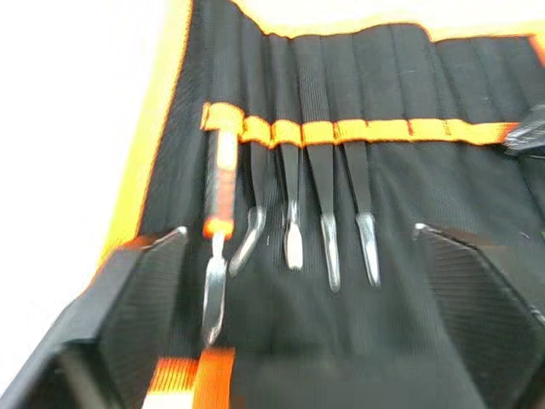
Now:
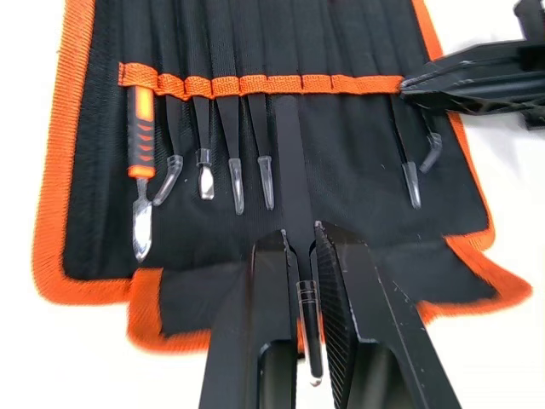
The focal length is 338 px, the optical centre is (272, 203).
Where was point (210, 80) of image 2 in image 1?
[301, 125]
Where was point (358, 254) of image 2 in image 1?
on the gripper
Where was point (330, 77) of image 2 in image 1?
[444, 122]
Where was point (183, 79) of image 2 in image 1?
[270, 124]
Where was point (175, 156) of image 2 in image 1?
[258, 208]
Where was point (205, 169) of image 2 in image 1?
[293, 226]
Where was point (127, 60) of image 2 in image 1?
[213, 100]
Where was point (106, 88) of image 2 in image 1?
[186, 132]
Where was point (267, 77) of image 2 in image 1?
[367, 123]
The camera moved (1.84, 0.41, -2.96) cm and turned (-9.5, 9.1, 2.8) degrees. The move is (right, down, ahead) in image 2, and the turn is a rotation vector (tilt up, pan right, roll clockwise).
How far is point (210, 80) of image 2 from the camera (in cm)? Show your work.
Match in image 1: (301, 125)
Lens distortion: small
Without the rotation = (301, 125) rotated by (9.5, -9.1, -2.8) degrees = (242, 63)
Shift in x = 242 − 210 = 32 px
Pixels from centre = 242 − 272 = -30 px
Depth = (focal length × move right − pixels from centre × move ahead) ÷ shift = (338 × 1.84 − (-30) × (-2.96)) ÷ 32 = (621.92 − 88.8) ÷ 32 = 533.12 ÷ 32 = 16.7 cm
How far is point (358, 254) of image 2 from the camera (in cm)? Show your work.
Match in image 1: it moves with the camera, so can't triangulate
Estimated depth ≈ 7.4 cm
